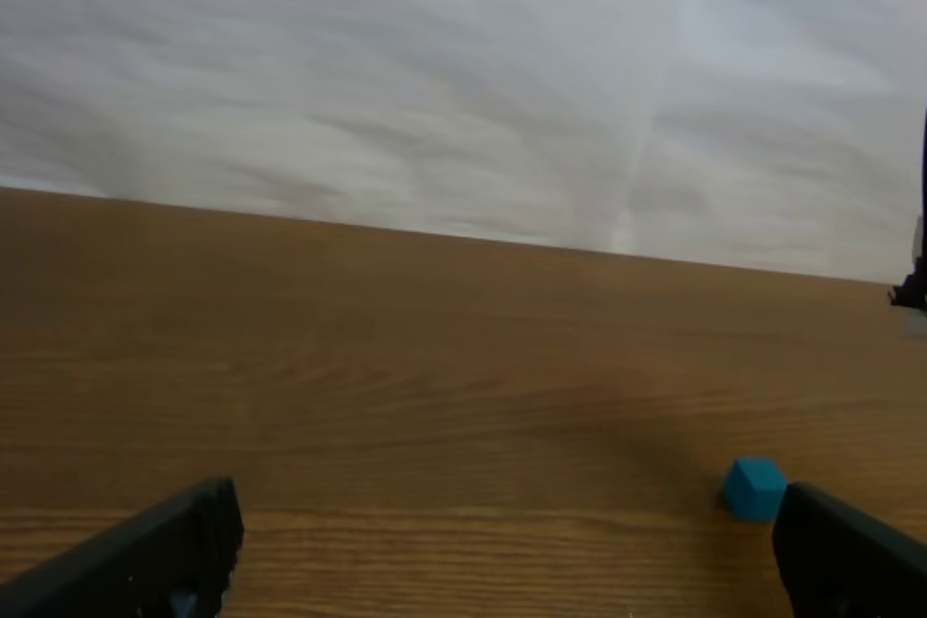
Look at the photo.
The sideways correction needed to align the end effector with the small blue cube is 14.1 cm to the right.
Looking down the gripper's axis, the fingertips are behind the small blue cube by 18.8 cm.
